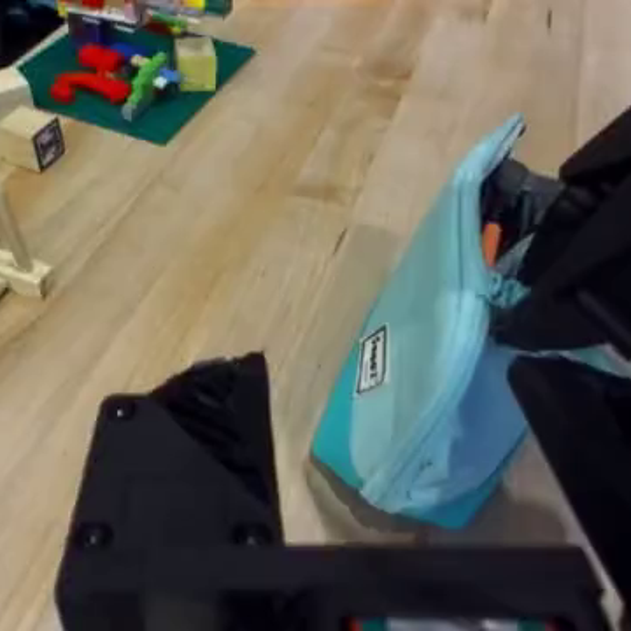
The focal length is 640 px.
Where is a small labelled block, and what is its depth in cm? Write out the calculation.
Location: (30, 132)
Opposite edges: (30, 107), (30, 169)
Apparent size = 169 - 107 = 62 px
True size: about 4.2 cm
Distance = focal length * true size / apparent size = 640 * 4.2 / 62 = 43.4 cm
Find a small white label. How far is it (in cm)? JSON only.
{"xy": [374, 347], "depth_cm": 29.9}
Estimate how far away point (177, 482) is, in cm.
12.1
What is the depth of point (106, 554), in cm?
10.7
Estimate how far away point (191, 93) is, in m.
0.512
